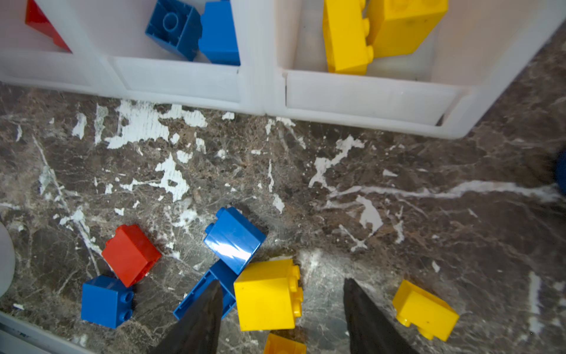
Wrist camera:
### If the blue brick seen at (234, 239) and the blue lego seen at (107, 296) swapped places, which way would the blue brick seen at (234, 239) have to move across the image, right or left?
left

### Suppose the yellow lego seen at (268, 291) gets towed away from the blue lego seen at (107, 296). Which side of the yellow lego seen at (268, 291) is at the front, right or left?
right

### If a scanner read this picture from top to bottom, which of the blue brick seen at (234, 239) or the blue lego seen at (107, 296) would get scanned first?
the blue brick

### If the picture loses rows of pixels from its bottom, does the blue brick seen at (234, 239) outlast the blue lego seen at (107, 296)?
yes

